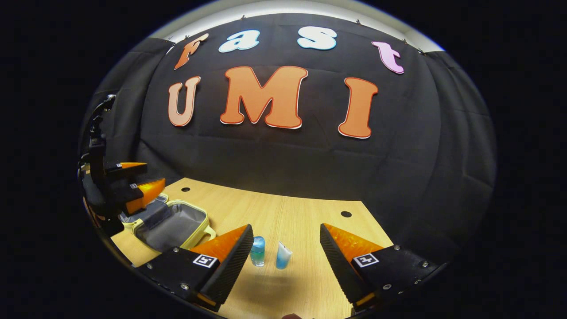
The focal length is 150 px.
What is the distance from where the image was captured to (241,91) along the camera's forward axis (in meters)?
0.49

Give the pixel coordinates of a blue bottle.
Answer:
(258,251)

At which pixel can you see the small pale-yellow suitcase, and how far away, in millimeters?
(173, 223), 371 millimeters

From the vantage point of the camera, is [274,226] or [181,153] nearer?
[274,226]

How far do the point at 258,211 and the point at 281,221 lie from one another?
0.11 metres

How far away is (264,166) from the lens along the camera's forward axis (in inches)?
25.59

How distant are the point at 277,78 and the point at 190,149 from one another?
567 millimetres

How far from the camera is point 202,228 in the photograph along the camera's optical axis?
0.36 m

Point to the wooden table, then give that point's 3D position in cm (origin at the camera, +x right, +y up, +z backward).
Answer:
(292,208), at (4.8, -17.8, -63.1)

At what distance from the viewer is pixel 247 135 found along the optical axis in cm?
58.8

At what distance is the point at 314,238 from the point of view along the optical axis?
46.2 centimetres

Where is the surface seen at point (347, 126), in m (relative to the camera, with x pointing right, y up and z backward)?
(0.264, 0.216, -0.519)

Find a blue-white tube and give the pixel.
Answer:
(282, 255)

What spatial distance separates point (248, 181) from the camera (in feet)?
2.31

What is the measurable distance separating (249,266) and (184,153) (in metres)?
0.70

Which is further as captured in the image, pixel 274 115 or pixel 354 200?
pixel 354 200

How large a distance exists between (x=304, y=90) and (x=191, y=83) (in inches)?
21.68

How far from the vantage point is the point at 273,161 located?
633 mm

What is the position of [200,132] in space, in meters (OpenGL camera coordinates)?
(-0.394, 0.224, -0.605)

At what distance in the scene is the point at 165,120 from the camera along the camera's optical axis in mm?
570
